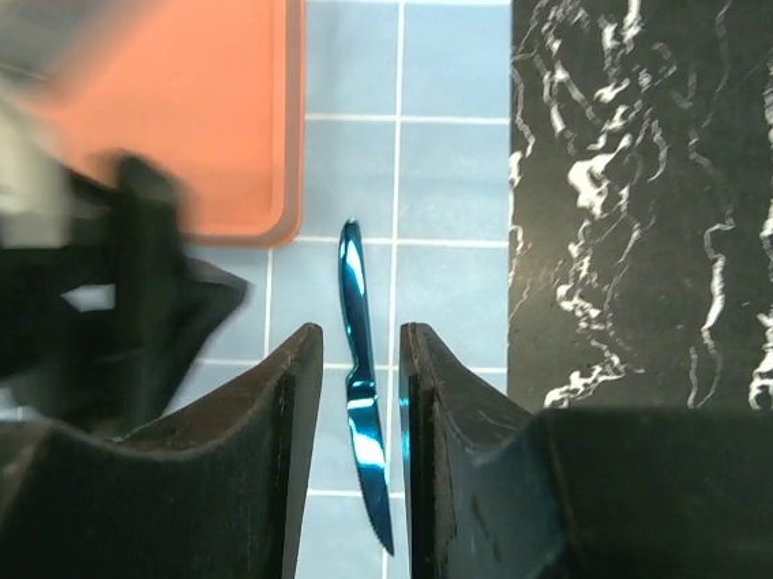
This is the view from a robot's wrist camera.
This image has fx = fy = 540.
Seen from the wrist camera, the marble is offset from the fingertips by 20 centimeters to the right.
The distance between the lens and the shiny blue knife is 35 centimeters.
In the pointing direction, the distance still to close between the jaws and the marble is 20 centimeters.
